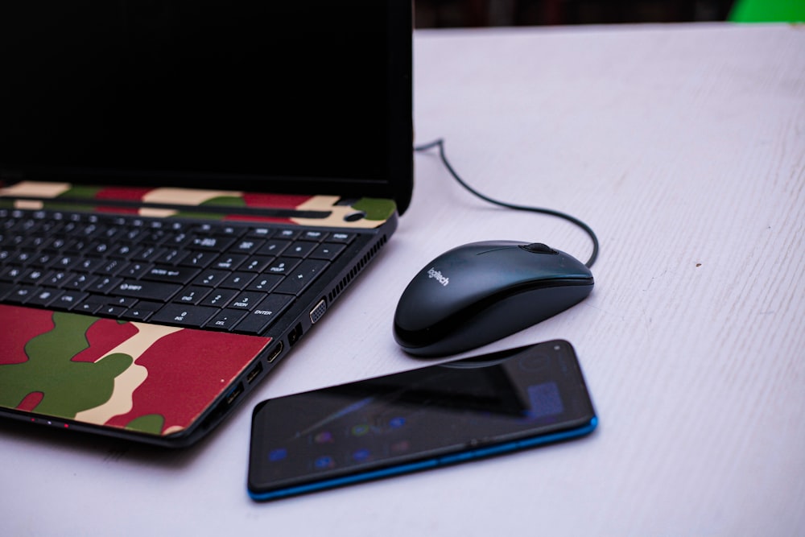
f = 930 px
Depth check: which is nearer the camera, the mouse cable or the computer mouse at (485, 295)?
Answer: The computer mouse
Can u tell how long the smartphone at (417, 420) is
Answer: 15.1 centimetres
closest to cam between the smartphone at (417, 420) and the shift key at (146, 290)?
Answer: The smartphone
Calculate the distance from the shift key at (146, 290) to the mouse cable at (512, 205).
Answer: 22.9 centimetres
